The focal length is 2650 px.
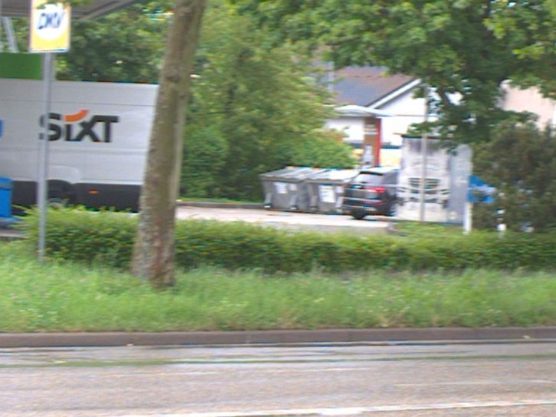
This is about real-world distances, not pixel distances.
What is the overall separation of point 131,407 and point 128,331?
8.19 metres

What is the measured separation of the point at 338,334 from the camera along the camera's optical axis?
27917 mm

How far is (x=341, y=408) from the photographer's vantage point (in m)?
18.4

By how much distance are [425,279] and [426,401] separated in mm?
13345

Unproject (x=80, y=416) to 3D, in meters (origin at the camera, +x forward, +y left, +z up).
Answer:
(16.89, 1.26, -1.32)

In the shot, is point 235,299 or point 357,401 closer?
point 357,401

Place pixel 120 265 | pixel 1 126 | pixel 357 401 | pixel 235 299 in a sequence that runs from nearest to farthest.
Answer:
pixel 357 401 < pixel 235 299 < pixel 120 265 < pixel 1 126

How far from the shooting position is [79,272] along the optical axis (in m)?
28.1

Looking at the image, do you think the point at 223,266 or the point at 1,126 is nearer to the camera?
the point at 223,266

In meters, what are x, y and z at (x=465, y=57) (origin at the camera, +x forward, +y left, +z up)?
(55.81, -3.93, 3.15)

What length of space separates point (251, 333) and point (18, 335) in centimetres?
307

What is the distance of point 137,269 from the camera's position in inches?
1132

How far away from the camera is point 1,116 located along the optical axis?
4578 cm

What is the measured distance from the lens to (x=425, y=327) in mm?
28847

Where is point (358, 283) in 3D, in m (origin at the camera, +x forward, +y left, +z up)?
(30.15, -0.92, -0.85)

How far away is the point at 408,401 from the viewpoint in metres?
19.3

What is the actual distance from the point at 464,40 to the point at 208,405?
38.3m

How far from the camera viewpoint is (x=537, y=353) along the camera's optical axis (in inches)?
1027

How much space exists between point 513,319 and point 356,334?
2.76m

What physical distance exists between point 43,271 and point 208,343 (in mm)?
2740

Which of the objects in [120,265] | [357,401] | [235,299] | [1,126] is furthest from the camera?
[1,126]

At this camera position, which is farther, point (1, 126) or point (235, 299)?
point (1, 126)

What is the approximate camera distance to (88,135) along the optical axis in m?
46.0
